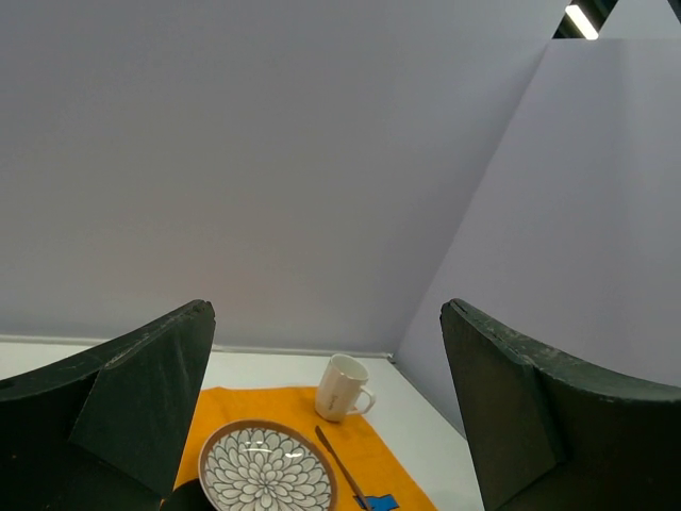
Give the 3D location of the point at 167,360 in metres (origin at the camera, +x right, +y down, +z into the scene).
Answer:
(-0.048, 0.027, 0.112)

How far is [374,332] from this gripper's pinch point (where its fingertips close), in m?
1.027

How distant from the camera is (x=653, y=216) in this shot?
2.535ft

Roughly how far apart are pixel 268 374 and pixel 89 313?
1.178ft

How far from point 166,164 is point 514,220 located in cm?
77.7

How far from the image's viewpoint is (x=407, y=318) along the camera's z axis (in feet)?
3.946

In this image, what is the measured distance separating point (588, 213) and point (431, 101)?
409 mm

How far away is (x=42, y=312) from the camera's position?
699 mm

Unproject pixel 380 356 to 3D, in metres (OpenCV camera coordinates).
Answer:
(0.105, 0.269, 1.187)

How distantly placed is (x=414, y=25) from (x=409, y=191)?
34.6 centimetres

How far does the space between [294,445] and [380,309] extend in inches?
20.27

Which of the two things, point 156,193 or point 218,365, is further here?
point 218,365

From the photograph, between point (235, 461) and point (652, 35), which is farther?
point (652, 35)

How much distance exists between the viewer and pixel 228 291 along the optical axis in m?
0.863

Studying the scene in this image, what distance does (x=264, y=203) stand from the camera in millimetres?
816

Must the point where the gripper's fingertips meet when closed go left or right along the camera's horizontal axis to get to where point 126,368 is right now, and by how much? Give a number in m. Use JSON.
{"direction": "left", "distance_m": 0.042}

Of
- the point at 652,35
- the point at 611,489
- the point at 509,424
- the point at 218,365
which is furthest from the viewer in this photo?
the point at 652,35

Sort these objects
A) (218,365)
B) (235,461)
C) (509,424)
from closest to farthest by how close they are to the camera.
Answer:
(509,424) < (235,461) < (218,365)

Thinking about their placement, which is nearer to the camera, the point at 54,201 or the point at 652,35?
the point at 54,201

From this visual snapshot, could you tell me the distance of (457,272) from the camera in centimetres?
111.7

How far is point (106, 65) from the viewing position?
593mm

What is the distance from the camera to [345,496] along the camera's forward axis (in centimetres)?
64.7

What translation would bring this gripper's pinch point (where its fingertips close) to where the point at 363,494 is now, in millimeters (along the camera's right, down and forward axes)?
(38, 358, 514)

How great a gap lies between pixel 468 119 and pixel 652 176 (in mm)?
392

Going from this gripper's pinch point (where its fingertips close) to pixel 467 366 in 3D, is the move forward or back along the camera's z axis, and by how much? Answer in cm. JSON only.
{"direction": "back", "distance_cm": 2.6}

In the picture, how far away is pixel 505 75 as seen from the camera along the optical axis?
3.198ft

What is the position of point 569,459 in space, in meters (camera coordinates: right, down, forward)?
(0.037, 0.033, 0.068)
